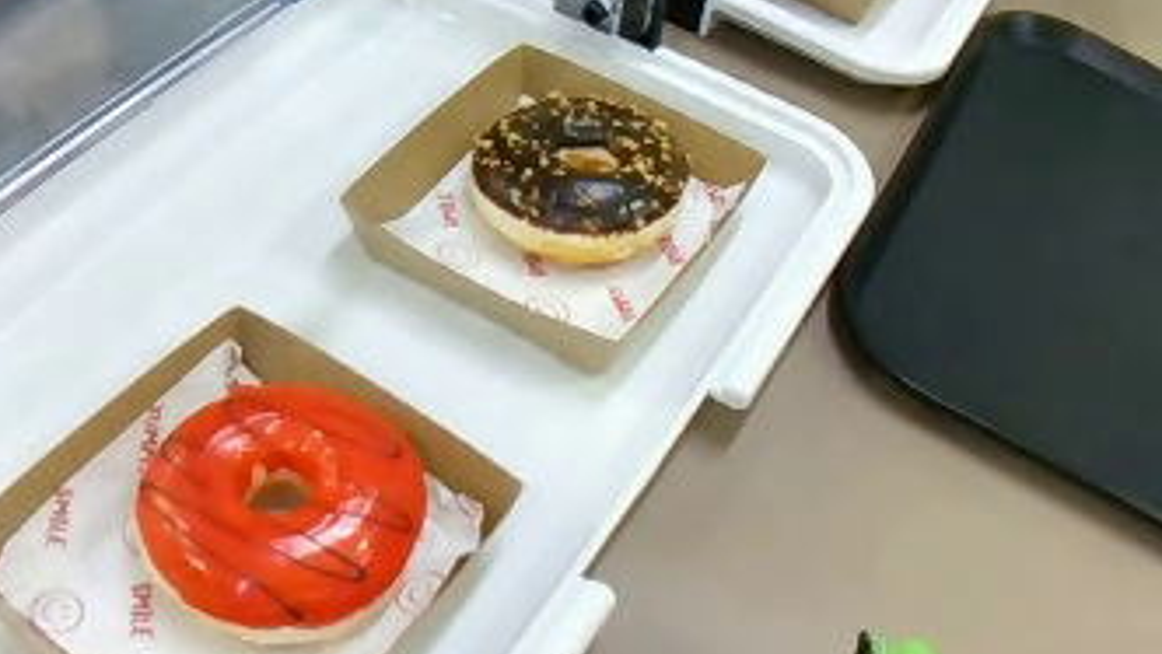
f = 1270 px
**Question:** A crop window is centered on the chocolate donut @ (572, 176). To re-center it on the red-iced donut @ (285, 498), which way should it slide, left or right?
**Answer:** left

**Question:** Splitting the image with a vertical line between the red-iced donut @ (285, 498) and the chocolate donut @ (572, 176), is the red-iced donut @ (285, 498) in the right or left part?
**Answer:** left

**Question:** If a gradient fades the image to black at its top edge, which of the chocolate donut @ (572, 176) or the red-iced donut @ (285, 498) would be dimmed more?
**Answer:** the chocolate donut

